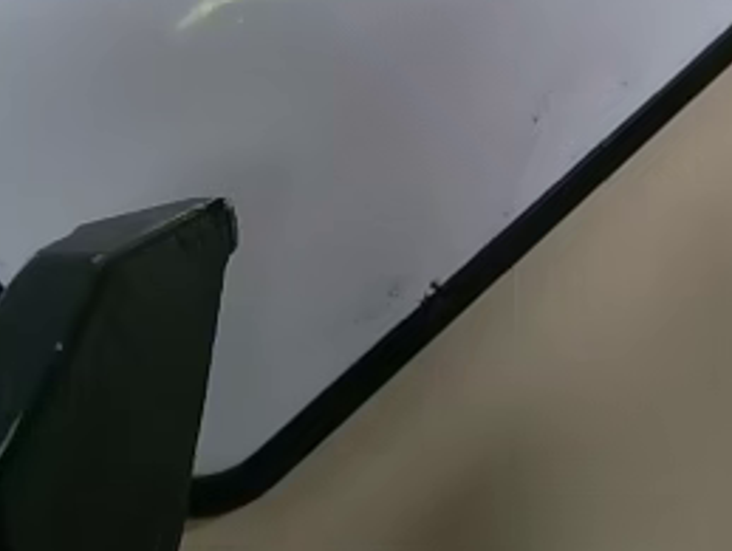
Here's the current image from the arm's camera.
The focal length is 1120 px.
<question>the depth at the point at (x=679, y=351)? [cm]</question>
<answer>Approximately 14.1 cm</answer>
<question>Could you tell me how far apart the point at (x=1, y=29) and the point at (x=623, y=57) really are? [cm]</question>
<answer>Approximately 7.7 cm</answer>
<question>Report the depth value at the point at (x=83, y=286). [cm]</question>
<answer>Approximately 7.7 cm</answer>
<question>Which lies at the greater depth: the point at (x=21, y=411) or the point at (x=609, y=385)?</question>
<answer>The point at (x=609, y=385)</answer>
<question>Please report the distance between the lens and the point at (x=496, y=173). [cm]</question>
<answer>Approximately 13.9 cm</answer>
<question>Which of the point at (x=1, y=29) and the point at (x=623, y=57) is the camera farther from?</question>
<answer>The point at (x=623, y=57)</answer>
